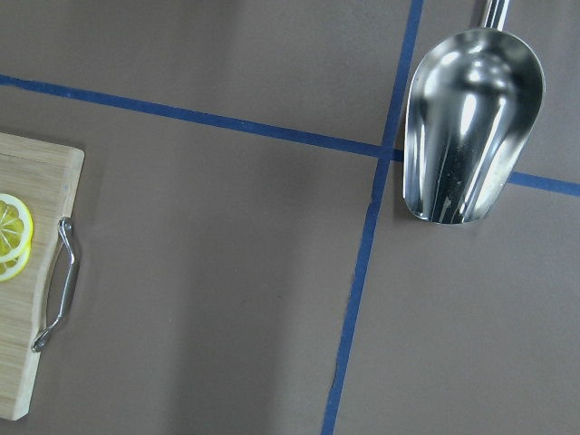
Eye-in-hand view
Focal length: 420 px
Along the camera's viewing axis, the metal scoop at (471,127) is 32.2 centimetres out.
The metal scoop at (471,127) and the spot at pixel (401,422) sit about 24.6 centimetres from each other.
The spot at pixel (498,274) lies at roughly 34.6 centimetres from the camera.
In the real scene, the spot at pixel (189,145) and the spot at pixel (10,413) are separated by 27.9 centimetres, point to point.
